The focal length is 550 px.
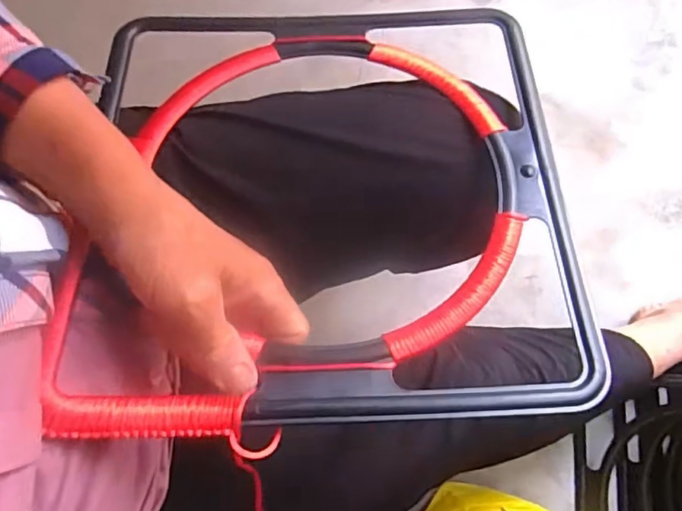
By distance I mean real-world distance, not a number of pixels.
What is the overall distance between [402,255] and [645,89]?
64.7cm

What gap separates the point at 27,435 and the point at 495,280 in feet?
0.86

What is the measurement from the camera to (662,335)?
663 mm

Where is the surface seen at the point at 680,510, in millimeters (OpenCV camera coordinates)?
(416, 313, 671)

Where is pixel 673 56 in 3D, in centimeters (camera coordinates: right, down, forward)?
(53.7, -32.1, 86.1)

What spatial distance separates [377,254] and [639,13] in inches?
29.55

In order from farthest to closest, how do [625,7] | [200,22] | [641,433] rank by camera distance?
[625,7] > [641,433] > [200,22]

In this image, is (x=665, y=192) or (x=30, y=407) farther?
(x=665, y=192)

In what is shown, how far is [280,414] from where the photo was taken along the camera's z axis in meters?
0.30

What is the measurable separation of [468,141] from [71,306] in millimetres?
281

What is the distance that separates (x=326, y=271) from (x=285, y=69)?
0.17m

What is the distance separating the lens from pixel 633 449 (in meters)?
0.72

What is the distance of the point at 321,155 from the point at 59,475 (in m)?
0.24

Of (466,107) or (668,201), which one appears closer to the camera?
(466,107)

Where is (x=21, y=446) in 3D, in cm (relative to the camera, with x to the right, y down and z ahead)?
(-14.7, 8.8, 26.3)

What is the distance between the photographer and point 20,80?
28.8 cm

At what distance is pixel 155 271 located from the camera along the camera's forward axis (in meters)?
0.28

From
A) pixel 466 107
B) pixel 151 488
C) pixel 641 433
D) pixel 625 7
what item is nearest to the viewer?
pixel 151 488

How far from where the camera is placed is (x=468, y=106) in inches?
15.62

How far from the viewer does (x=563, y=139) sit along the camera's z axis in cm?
82.4

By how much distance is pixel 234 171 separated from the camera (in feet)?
1.28

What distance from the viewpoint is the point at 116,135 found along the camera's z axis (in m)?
0.30

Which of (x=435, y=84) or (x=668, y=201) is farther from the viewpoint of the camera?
(x=668, y=201)
